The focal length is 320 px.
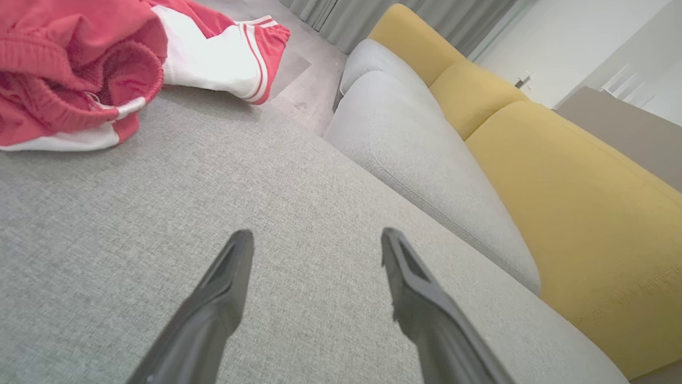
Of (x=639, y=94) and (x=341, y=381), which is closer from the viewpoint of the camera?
(x=341, y=381)

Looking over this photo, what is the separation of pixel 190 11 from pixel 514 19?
11.479 feet

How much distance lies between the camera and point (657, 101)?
1.615m

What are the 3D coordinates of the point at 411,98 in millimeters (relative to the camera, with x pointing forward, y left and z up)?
(1276, -267, 355)

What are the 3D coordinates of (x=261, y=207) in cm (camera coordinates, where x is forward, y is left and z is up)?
(23.5, 5.9, -1.2)

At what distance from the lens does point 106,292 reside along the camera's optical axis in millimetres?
135

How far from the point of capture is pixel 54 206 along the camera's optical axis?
0.146 m

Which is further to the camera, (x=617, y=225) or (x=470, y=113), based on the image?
(x=470, y=113)

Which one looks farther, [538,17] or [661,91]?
[538,17]

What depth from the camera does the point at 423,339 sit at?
0.076 metres

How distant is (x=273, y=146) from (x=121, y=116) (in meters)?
0.150

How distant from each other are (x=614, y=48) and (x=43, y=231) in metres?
2.257

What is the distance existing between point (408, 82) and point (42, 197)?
172.7 cm

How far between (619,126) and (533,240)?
2.770 ft

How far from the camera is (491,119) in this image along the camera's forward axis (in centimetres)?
162.3

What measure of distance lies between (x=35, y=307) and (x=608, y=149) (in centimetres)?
130.6

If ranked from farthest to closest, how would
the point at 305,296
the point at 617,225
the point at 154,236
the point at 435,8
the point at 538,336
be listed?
1. the point at 435,8
2. the point at 617,225
3. the point at 538,336
4. the point at 305,296
5. the point at 154,236

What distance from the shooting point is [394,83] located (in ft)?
4.534

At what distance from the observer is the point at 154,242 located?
0.542 feet

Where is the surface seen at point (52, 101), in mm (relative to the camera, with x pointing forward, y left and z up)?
(146, 141, 45)

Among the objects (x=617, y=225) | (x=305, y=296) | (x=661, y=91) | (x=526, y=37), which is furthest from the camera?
(x=526, y=37)

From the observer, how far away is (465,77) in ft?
7.140

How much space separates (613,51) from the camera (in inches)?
65.54
